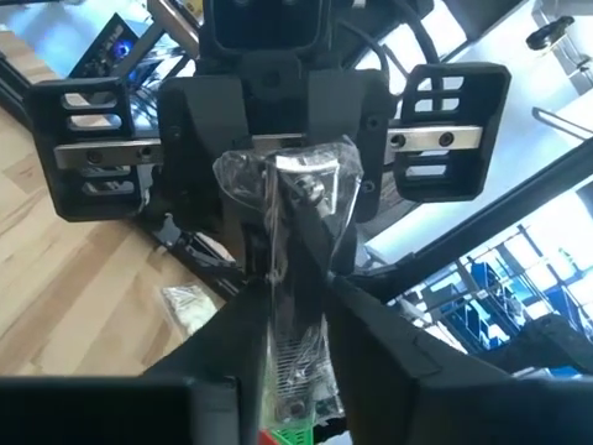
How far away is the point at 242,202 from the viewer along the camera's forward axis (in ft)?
0.333

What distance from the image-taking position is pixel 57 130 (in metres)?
0.148

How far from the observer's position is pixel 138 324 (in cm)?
51.3

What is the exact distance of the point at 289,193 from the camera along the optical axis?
89 millimetres

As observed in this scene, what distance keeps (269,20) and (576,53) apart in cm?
522.8

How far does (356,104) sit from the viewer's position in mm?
139

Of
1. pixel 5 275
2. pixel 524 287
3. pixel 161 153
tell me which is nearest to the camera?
pixel 161 153

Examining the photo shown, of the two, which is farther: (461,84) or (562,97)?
(562,97)

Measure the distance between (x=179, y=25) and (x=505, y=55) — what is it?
4.013 meters

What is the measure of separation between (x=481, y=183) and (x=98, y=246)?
508 millimetres

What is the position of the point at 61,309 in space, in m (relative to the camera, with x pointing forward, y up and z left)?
(0.435, -0.100, 0.269)

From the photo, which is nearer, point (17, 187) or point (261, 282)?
point (261, 282)

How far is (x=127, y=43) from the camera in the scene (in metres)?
2.149

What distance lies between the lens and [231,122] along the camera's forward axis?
0.135 meters

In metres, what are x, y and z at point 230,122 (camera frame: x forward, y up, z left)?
(0.135, 0.034, 0.023)

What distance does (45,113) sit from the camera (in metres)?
0.144

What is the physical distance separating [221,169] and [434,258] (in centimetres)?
60.0
